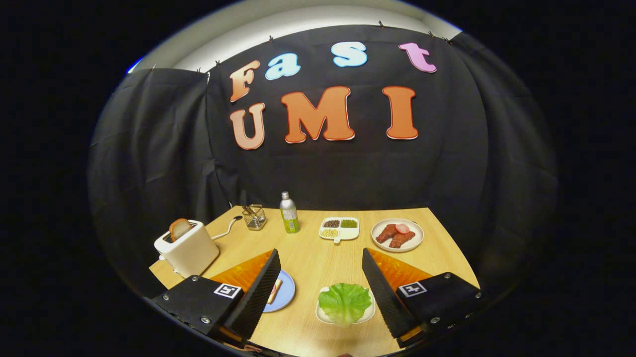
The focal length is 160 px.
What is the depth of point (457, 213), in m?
0.692
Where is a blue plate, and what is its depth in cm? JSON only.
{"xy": [288, 286], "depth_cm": 35.4}
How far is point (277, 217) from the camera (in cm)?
79.7
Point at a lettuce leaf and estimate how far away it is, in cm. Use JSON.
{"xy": [341, 306], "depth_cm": 27.1}
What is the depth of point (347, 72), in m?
0.626
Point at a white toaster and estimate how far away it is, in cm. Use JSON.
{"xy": [193, 252], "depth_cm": 35.7}
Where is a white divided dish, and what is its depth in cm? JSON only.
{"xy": [348, 233], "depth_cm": 59.1}
